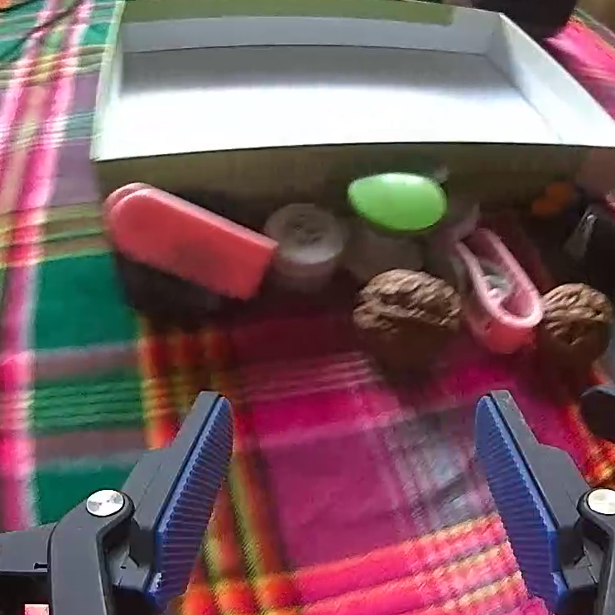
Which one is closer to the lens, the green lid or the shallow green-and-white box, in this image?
The green lid.
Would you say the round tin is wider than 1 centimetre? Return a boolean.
True
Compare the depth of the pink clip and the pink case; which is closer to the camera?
The pink case.
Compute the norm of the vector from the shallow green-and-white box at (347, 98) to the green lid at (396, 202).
11.1 centimetres.
